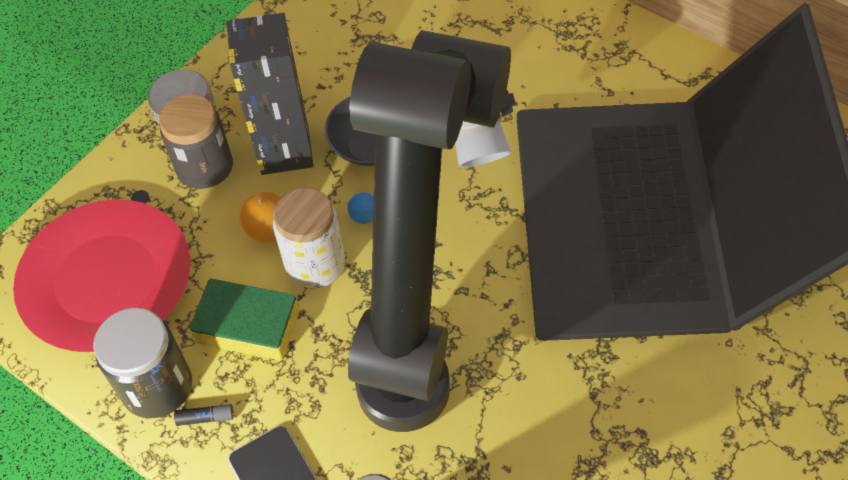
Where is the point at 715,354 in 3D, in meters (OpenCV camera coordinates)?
(0.339, 0.133, 1.310)

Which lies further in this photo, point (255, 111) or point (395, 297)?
point (255, 111)

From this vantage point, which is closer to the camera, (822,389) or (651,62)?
(822,389)

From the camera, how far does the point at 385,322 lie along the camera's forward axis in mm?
1155

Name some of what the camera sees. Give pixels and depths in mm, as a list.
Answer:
- battery [203,415]: 1278 mm
- plate [99,270]: 1403 mm

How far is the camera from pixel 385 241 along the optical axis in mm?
1088

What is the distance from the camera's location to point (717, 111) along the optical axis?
143.3 cm

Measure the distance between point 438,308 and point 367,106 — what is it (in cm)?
43.1

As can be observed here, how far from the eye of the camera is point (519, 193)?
1.442 meters

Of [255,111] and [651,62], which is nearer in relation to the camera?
[255,111]

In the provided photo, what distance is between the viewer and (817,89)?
4.224ft

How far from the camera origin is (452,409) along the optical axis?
1287 mm

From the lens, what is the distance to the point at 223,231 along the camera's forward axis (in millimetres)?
1431

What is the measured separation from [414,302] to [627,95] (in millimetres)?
543

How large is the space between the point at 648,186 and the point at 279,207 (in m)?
0.468

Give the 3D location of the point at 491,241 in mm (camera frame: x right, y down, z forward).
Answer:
(84, 2, 1405)

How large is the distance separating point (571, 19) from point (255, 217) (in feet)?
1.806

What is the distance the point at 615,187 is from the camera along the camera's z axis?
1425mm
